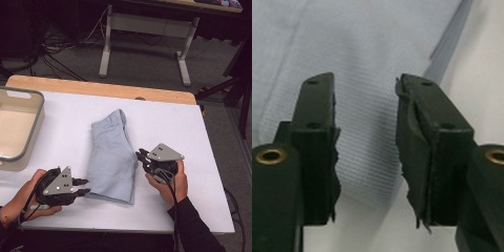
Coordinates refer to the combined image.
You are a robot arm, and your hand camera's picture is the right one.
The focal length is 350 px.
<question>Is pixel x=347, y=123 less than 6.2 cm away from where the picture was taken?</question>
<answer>no</answer>
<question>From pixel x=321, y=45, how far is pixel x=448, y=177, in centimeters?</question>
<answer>8.8 cm</answer>
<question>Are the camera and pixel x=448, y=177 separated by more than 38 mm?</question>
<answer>yes</answer>
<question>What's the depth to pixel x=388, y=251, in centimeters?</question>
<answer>14.4 cm</answer>
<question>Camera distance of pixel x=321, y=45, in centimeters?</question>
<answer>14.7 cm</answer>
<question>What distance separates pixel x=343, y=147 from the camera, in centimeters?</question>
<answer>13.4 cm</answer>
